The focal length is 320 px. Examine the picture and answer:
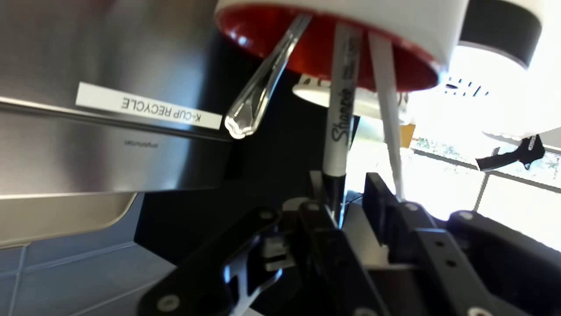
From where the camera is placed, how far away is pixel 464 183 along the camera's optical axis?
3.555 metres

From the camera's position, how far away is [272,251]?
0.390 ft

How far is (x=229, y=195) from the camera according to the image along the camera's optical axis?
1.055 ft

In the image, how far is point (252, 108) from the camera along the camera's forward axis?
0.161m

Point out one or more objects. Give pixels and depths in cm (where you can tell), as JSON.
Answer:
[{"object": "mug", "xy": [420, 22], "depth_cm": 8.7}, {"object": "white Sharpie", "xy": [342, 101], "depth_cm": 14.1}, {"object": "white stick", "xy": [388, 96], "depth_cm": 13.9}, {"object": "clear utensil handle", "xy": [263, 88]}]

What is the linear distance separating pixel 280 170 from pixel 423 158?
3.745m

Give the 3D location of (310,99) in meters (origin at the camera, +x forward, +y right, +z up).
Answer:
(0.252, 0.022, 0.047)

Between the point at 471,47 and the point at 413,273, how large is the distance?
0.225 metres

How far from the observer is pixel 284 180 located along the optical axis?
0.303 metres

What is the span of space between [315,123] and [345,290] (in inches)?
8.92

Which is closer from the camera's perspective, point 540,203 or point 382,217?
point 382,217

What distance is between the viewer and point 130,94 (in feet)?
0.658

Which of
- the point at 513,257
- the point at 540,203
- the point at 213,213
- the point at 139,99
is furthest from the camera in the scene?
the point at 540,203

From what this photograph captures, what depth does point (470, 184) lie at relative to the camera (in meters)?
3.541

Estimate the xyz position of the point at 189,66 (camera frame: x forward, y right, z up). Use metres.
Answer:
(0.231, -0.067, 0.067)

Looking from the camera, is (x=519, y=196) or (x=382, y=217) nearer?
(x=382, y=217)

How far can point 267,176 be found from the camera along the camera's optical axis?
12.10 inches

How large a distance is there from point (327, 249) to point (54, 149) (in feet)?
0.529
